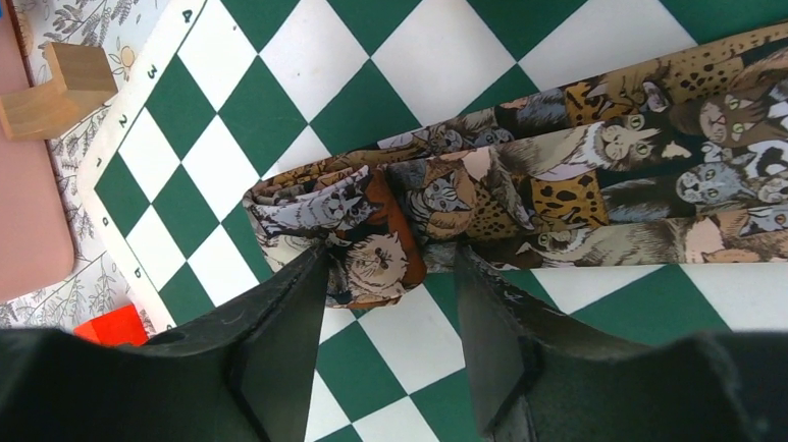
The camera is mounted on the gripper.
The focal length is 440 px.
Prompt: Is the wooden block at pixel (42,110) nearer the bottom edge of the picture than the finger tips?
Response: no

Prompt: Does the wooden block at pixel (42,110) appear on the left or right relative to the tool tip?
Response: left

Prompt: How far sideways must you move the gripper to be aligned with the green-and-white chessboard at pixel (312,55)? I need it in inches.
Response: 1.2 inches to the left

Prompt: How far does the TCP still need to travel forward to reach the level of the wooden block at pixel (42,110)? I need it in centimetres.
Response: about 11.5 centimetres

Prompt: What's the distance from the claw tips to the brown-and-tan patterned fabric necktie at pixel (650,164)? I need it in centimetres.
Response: about 8.2 centimetres

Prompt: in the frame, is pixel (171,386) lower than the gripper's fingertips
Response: yes

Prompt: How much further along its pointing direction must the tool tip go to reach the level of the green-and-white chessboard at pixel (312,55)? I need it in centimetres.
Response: about 6.9 centimetres

